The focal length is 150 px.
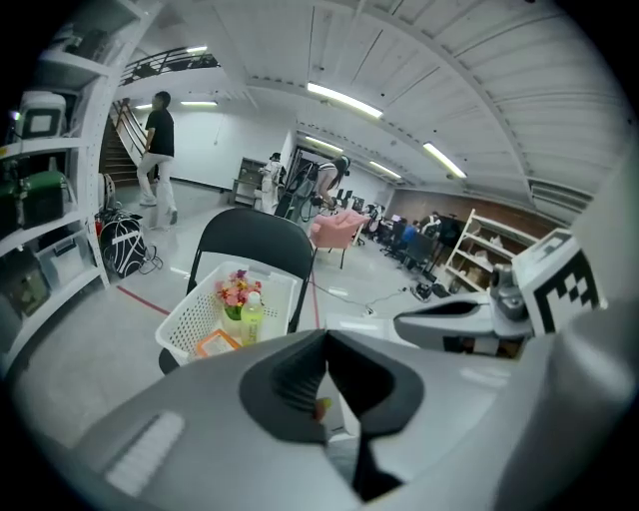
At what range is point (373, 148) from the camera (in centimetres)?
388.2

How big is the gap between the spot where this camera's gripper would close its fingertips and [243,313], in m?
0.357

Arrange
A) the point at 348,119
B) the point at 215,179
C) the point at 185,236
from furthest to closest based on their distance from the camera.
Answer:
the point at 215,179 > the point at 348,119 > the point at 185,236

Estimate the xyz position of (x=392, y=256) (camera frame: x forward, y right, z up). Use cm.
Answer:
(408.5, 195.7, -2.6)

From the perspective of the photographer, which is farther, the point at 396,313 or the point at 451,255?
the point at 451,255

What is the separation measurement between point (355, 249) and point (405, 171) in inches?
145.00

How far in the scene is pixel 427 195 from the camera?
439.3 centimetres

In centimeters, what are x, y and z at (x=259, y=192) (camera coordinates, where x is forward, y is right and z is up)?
(330.3, -156.8, 154.5)

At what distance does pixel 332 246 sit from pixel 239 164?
3.467m

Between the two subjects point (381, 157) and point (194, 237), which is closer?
point (194, 237)

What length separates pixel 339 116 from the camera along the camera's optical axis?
2.736 meters

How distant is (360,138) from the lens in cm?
353.9

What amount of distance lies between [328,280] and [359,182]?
499.5 cm

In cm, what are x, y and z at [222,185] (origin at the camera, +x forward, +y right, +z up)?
(339.0, -275.4, 192.0)

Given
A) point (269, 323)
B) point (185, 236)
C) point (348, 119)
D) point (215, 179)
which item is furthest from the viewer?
point (215, 179)

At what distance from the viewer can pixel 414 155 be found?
10.396ft

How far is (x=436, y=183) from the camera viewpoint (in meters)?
4.084

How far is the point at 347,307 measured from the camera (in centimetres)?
147.6

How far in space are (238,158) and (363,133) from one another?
10.900 feet

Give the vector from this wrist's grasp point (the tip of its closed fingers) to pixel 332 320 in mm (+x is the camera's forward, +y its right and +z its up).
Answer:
(543, 32, -242)

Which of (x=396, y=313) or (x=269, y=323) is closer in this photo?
(x=269, y=323)

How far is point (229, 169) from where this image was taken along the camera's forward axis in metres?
3.267

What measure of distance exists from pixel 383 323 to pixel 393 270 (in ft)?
8.463

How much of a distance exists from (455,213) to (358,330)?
15.279ft

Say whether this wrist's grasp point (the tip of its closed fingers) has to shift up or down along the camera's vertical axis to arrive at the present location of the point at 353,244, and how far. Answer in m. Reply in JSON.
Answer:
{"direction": "up", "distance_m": 0.361}

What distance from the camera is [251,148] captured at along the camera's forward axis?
3.166 m

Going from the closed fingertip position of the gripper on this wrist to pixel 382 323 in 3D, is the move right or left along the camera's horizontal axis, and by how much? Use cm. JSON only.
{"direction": "right", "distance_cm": 30.7}
